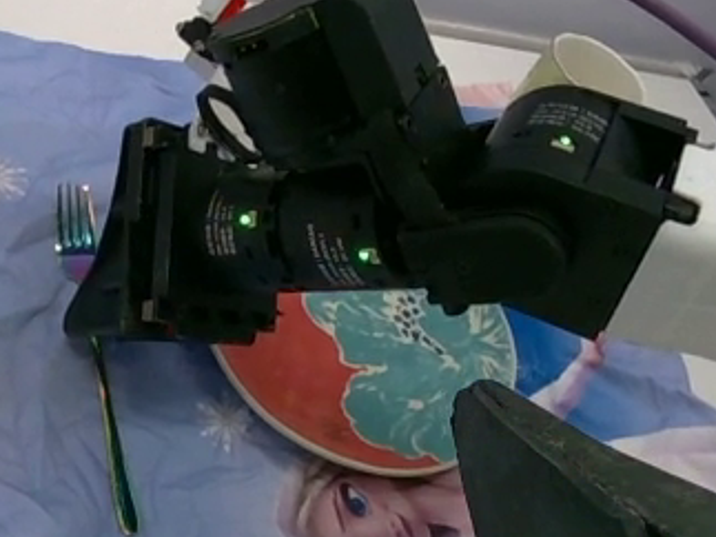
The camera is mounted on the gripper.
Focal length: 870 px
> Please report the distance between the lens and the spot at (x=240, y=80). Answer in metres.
0.305 metres
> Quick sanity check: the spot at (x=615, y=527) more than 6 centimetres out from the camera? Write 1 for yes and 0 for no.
1
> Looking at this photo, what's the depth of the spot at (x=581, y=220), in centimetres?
29.0 centimetres
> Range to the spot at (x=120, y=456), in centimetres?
42.5 centimetres
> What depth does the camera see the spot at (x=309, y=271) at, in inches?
13.8 inches
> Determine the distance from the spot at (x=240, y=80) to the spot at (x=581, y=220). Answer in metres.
0.125 metres
